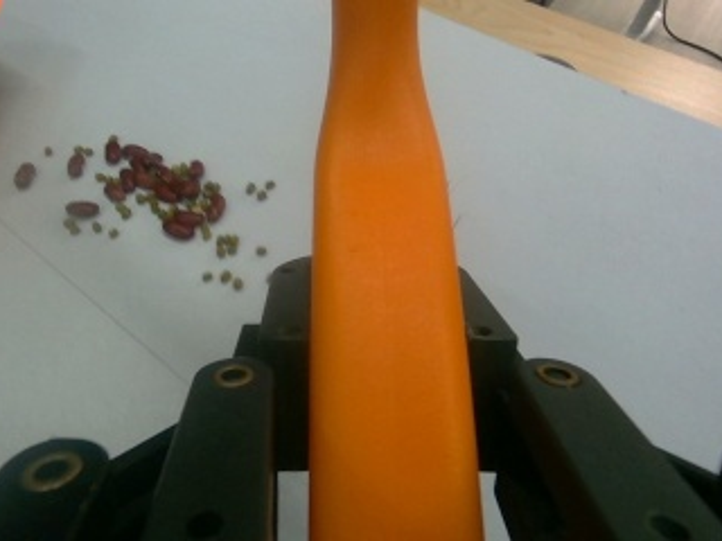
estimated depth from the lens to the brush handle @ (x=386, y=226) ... 82 mm
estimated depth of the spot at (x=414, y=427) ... 68 mm
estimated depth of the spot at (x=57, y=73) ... 288 mm
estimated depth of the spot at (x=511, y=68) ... 322 mm
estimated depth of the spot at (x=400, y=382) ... 70 mm
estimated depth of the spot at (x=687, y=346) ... 221 mm
